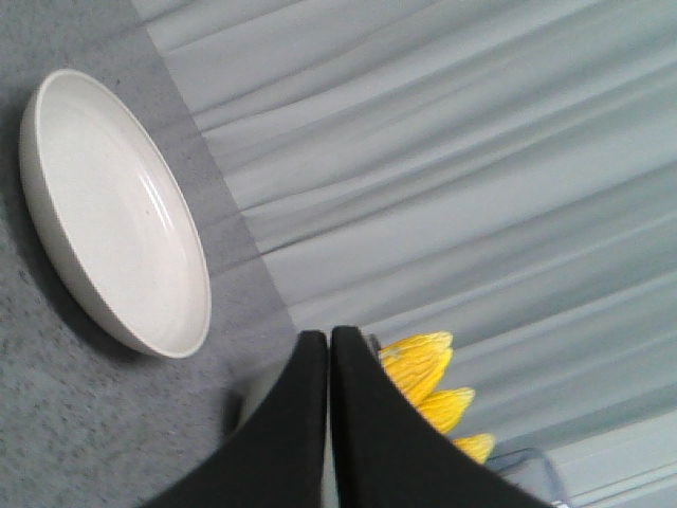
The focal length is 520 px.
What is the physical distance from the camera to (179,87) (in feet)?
2.345

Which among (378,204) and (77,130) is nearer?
(77,130)

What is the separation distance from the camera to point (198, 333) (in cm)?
37.4

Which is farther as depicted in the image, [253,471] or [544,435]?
[544,435]

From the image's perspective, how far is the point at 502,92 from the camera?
0.764 metres

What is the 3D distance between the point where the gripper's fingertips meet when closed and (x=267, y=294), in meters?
0.670

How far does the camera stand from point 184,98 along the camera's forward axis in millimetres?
723

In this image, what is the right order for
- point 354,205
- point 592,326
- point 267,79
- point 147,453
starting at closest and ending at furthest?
1. point 147,453
2. point 267,79
3. point 354,205
4. point 592,326

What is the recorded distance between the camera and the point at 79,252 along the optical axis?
0.295m

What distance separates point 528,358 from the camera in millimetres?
961

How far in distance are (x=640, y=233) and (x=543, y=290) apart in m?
0.179

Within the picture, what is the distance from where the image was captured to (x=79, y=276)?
25.7cm

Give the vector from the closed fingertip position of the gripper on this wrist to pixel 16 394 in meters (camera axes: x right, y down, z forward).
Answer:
(-0.129, 0.037, 0.100)

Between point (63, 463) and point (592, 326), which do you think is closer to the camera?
point (63, 463)

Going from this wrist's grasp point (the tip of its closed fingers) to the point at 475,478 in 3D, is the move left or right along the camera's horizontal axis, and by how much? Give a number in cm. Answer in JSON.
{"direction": "right", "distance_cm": 1.8}

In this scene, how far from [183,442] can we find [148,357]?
64 millimetres

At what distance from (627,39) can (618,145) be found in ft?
0.505

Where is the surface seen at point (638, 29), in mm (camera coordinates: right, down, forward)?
(438, -288, 740)

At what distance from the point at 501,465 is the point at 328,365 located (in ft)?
3.631

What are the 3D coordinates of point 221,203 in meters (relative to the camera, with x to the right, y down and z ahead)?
(-0.142, -0.041, 0.708)

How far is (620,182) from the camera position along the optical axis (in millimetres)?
830

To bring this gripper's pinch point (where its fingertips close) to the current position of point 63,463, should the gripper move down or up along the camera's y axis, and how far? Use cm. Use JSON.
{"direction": "down", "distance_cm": 7.1}

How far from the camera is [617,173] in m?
0.824

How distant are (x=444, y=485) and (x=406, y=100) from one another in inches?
29.33

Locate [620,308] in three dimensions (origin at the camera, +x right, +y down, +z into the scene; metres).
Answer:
(0.514, 0.130, 0.925)

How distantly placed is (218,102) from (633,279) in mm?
743

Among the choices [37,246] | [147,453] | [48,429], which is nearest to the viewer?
[48,429]
